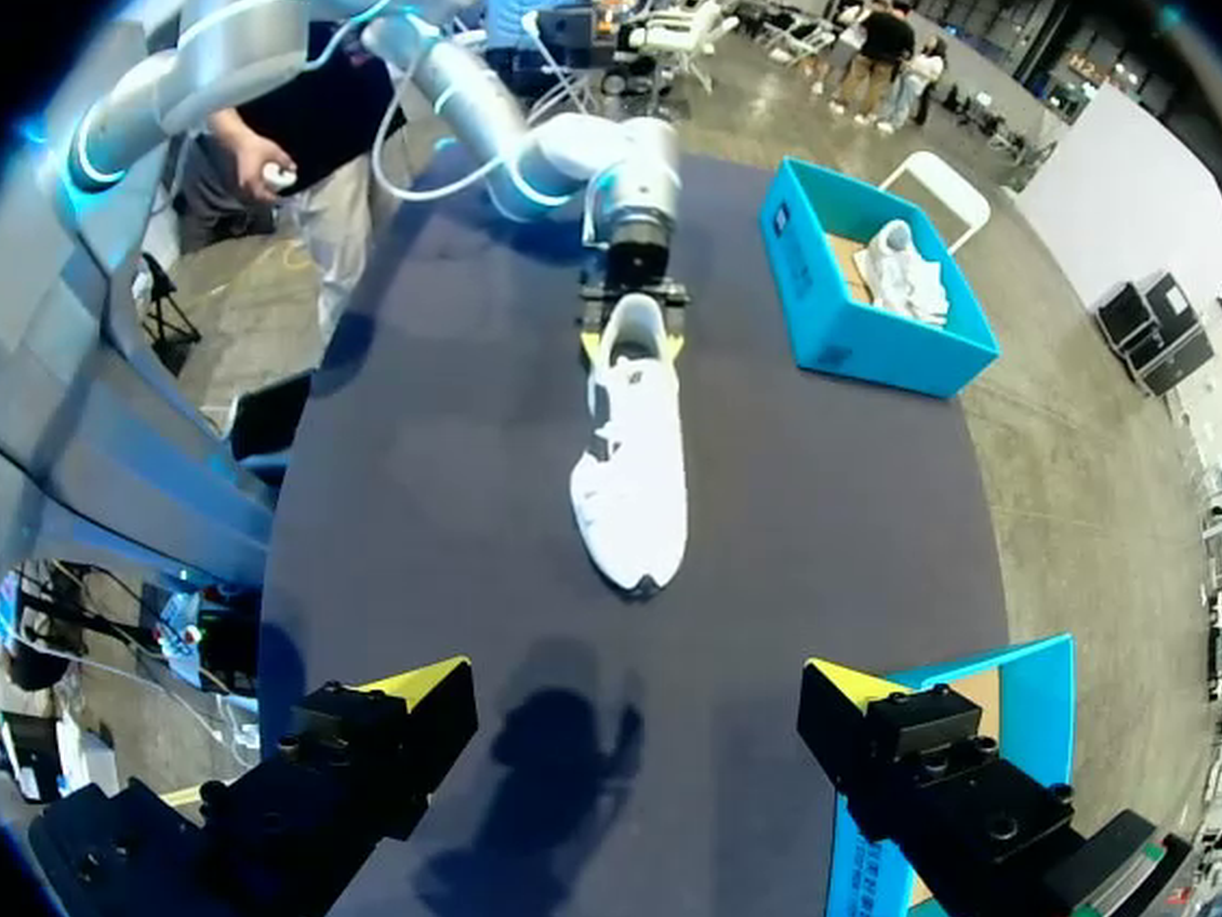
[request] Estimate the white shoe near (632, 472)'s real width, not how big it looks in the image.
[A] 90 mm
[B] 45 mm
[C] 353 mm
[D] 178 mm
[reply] A
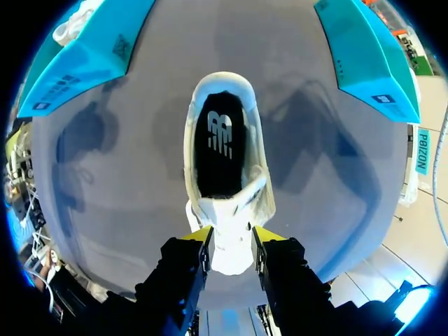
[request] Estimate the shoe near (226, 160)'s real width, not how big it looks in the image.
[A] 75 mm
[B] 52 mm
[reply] A
